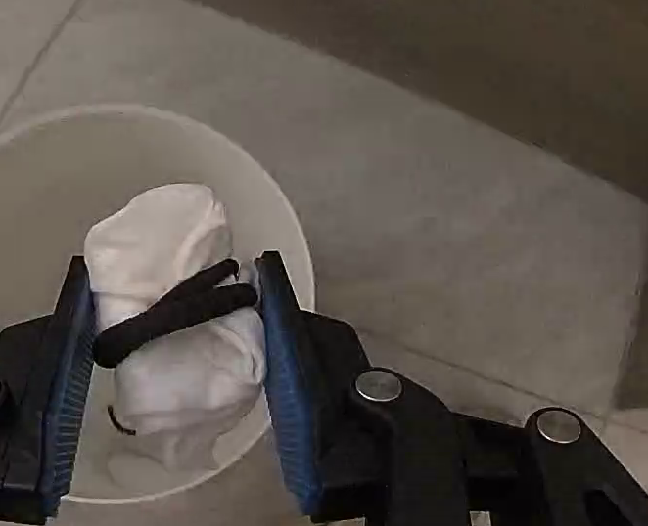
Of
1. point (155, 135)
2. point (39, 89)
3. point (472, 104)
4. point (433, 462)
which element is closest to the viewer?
point (433, 462)

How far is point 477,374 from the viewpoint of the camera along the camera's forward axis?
631 mm

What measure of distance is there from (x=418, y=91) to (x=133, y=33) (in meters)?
0.34

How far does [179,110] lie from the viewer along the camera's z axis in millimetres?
631

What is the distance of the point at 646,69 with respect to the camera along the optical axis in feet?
1.67

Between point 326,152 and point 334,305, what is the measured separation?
16.8 cm

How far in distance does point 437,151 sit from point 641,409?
1.357 feet

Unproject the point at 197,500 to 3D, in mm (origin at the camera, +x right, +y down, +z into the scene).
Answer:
(-108, 234, 547)

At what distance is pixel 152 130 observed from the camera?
357 millimetres

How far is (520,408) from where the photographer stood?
632 mm

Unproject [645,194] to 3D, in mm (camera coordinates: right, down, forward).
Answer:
(422, -63, 704)

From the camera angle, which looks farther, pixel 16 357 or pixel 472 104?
pixel 472 104

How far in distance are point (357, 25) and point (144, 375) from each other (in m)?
0.58

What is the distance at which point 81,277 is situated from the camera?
0.10 meters

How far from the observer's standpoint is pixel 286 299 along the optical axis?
4.05 inches

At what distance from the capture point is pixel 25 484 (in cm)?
6.4

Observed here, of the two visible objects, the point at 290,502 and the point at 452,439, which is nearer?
the point at 452,439

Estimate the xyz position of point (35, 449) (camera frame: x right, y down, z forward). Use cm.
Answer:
(-3.5, 2.6, 6.9)

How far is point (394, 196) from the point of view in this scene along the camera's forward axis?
65.8 cm

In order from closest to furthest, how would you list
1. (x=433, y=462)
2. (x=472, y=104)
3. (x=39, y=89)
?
(x=433, y=462), (x=39, y=89), (x=472, y=104)

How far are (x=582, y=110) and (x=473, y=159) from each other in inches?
5.63

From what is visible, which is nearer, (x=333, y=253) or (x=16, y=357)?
(x=16, y=357)

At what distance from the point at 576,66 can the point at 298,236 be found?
0.38 m
